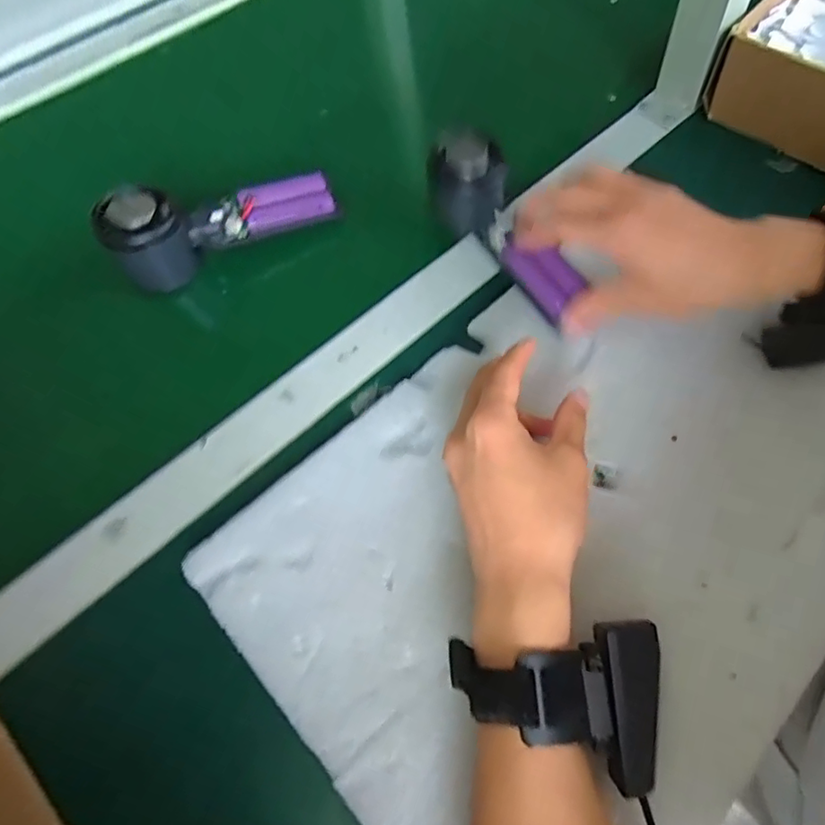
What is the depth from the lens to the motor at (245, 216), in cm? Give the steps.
Edges: (93, 230), (337, 215)
Actual size across the view ~ 17.9 cm
Apparent size = sqrt((337 - 93)**2 + (230 - 215)**2) = 244 px
Focal length ~ 570 px
Distance from the camera = focal length * actual size / apparent size = 570 * 17.9 / 244 = 41.8 cm
